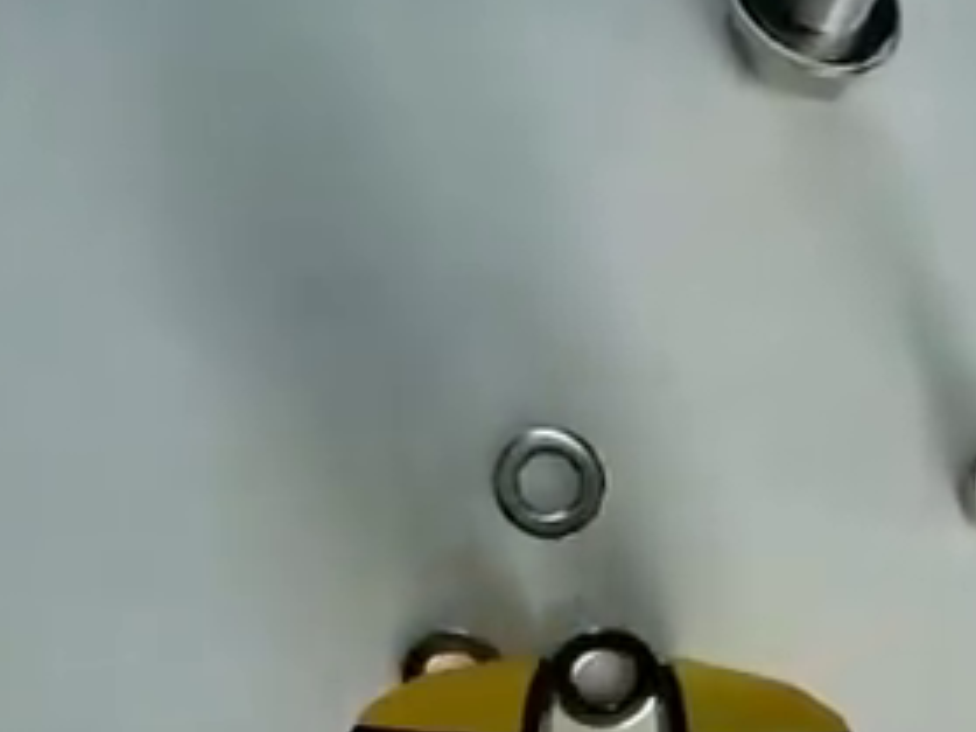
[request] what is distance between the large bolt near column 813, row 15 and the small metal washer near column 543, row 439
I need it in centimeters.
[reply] Around 9.4 centimetres.
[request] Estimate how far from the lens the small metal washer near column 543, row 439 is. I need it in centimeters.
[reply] Around 13.2 centimetres.
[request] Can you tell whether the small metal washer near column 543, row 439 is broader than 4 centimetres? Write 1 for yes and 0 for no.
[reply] 0
